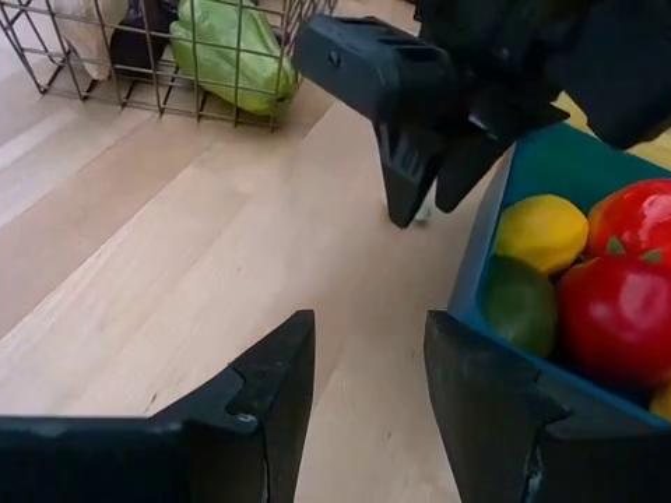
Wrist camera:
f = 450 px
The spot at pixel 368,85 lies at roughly 14.2 cm from the camera.
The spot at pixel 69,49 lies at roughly 30.2 cm from the camera.
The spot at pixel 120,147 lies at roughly 28.3 cm from the camera.
